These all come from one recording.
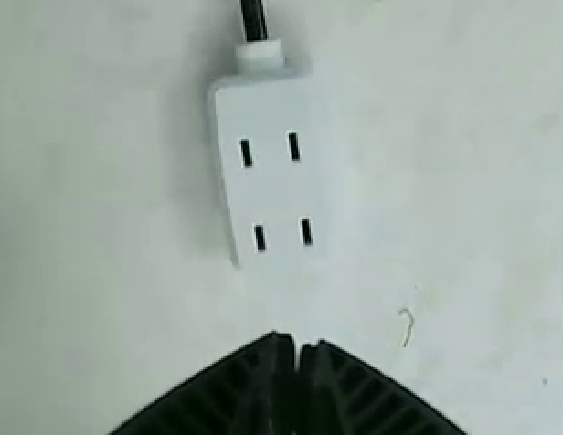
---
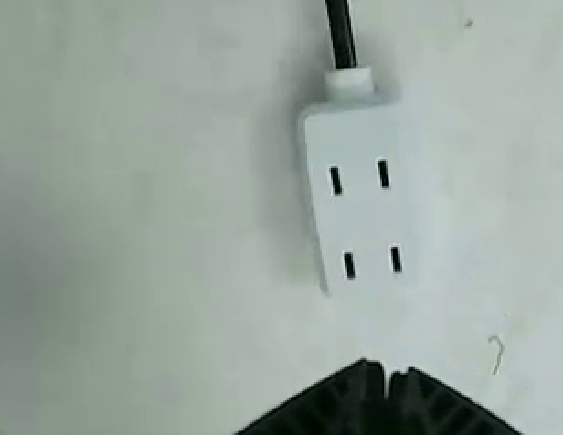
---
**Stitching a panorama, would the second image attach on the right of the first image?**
No

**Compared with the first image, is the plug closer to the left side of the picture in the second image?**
No

